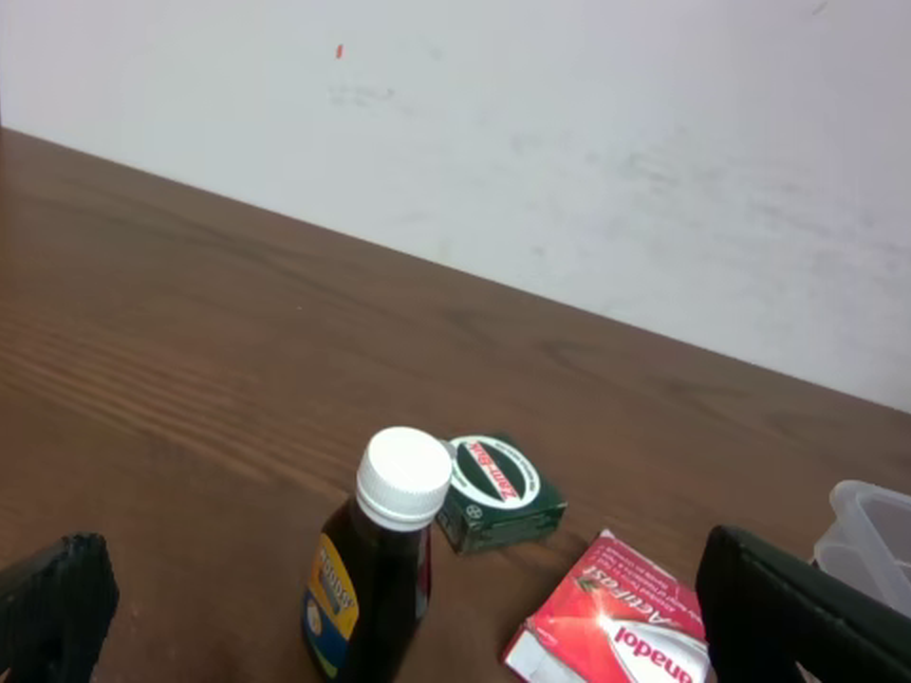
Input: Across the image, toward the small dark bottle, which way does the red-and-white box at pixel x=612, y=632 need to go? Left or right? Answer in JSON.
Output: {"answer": "left"}
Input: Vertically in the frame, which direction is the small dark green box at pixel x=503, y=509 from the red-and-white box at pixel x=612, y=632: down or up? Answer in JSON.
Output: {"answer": "up"}
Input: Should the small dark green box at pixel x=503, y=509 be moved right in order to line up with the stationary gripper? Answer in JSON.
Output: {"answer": false}
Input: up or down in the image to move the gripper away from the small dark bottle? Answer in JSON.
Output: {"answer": "up"}
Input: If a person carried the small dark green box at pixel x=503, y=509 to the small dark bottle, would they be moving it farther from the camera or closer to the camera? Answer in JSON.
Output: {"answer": "closer"}
